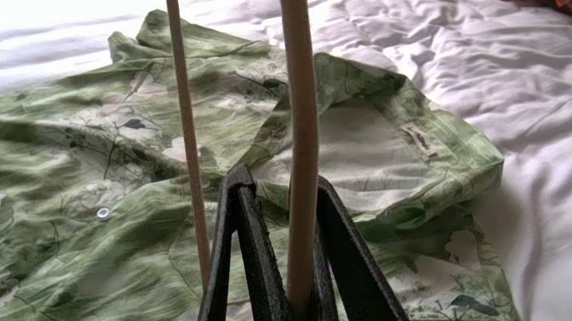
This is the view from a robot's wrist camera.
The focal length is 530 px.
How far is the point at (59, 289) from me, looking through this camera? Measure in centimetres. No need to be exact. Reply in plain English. Seen from the camera, the point at (59, 289) lies at a depth of 41 centimetres.
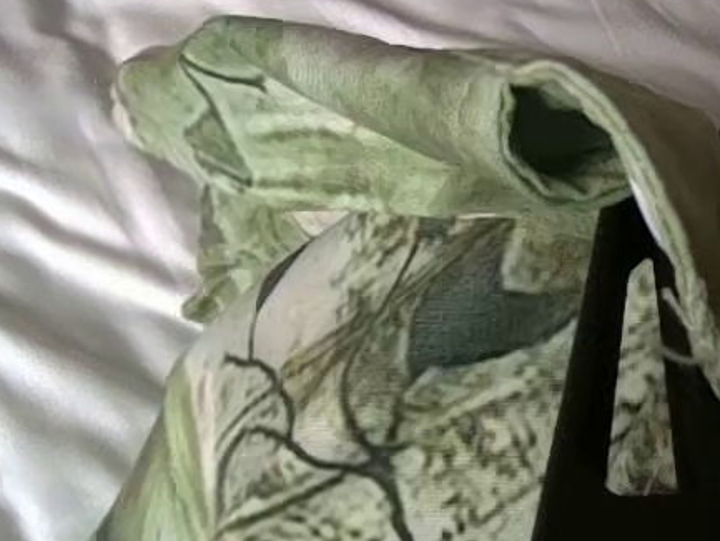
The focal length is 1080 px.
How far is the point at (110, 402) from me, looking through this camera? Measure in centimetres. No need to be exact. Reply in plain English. Seen from the camera, the point at (110, 402) lies at a depth of 46 centimetres.
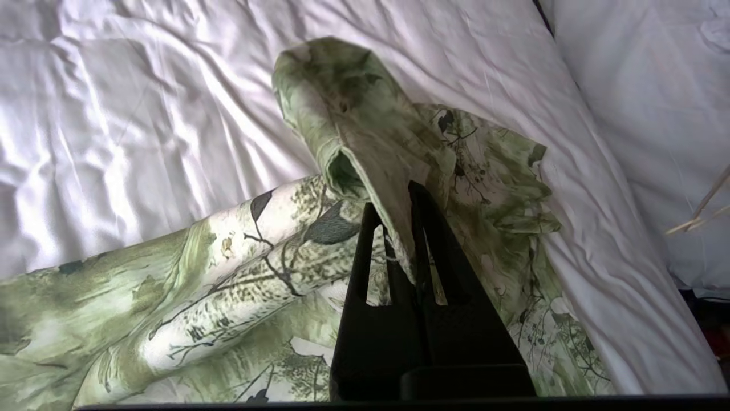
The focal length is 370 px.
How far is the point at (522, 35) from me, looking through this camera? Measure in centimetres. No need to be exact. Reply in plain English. Seen from the camera, the point at (522, 35) lies at a depth of 58 centimetres.
